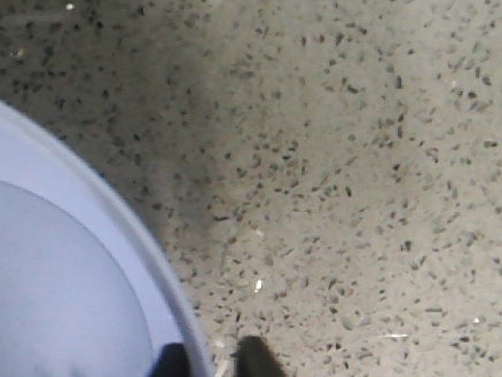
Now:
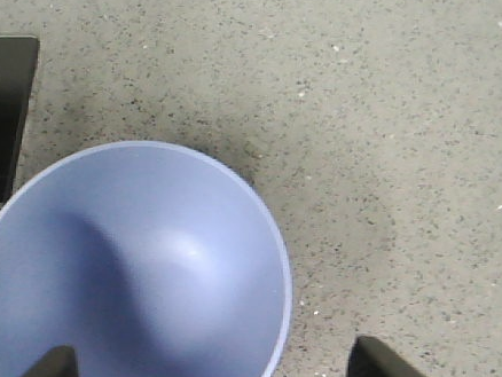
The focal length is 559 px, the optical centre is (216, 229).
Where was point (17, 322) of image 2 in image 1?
out of view
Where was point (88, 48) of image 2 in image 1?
out of view
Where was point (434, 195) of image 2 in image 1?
[483, 10]
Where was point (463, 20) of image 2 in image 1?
out of view
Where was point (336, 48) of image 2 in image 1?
out of view
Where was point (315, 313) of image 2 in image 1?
[257, 289]
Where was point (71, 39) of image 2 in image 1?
out of view
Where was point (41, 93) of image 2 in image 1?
out of view
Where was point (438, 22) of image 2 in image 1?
out of view
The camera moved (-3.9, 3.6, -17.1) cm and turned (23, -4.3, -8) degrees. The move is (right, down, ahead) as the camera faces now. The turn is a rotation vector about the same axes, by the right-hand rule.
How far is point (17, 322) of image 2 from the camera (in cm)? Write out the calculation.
Match in image 1: out of view, so can't triangulate
Depth ~ 27.7 cm
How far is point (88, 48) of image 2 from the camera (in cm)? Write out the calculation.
Match in image 1: out of view, so can't triangulate
Depth ~ 39.3 cm
